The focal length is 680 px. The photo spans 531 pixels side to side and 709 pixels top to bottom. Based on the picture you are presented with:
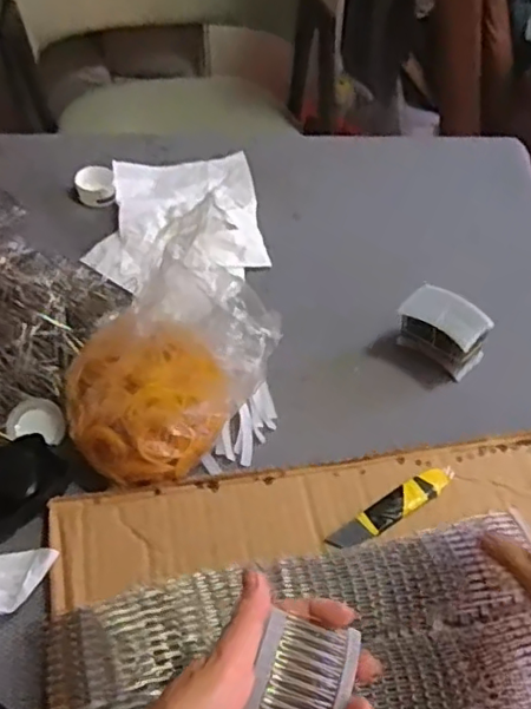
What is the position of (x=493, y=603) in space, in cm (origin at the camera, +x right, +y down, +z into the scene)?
(15.6, 16.9, 43.4)

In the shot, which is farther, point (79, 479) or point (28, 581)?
point (79, 479)

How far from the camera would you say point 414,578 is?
1.414 ft

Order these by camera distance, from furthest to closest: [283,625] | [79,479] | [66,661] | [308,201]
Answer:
[308,201] > [79,479] > [66,661] > [283,625]

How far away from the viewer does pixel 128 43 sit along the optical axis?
1.568 m

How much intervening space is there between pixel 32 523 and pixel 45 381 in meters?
0.118

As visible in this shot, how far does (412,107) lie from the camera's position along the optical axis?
6.660 ft

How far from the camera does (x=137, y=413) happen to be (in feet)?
1.594

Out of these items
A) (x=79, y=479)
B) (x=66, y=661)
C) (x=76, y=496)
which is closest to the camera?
(x=66, y=661)

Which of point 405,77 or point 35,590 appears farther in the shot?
point 405,77

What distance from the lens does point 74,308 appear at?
1.910 ft

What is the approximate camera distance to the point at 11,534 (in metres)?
0.474

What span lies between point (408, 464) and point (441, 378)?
0.347ft

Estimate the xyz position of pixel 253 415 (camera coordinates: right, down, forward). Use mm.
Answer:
(-9, 51, 544)

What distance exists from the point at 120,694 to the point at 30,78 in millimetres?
1168

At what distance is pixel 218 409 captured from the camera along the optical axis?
50.7cm

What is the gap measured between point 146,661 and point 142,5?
55.01 inches

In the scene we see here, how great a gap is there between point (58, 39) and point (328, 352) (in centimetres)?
109.4

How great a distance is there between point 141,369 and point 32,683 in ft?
0.747

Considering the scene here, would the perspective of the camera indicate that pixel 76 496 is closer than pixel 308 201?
Yes

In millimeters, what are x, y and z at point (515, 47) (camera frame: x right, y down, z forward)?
(412, -488, 1200)

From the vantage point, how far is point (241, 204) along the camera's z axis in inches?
28.69

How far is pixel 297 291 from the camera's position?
667 mm
